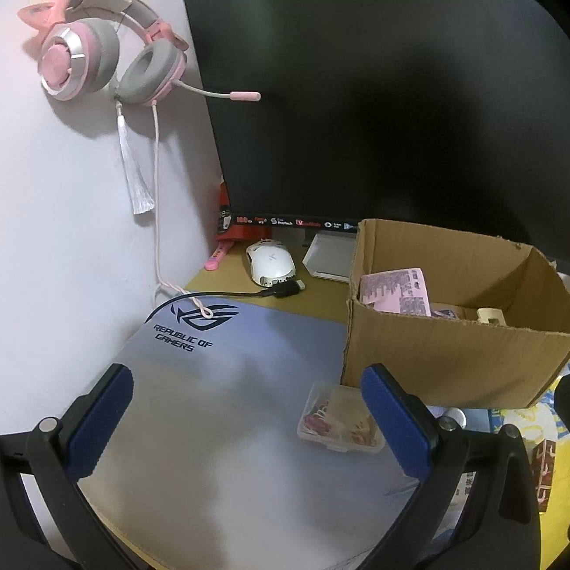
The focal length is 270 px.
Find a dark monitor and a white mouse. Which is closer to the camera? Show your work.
Dark monitor: pixel (449, 113), depth ≈ 15.8 cm
White mouse: pixel (269, 258), depth ≈ 38.2 cm
Compare the depths: 15.8 < 38.2
Closer to the camera: dark monitor
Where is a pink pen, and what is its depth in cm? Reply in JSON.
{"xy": [223, 246], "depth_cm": 48.9}
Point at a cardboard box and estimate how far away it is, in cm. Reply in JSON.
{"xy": [461, 363], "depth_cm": 14.3}
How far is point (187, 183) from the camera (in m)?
0.429
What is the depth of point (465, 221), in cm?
21.7
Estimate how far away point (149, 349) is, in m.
0.307
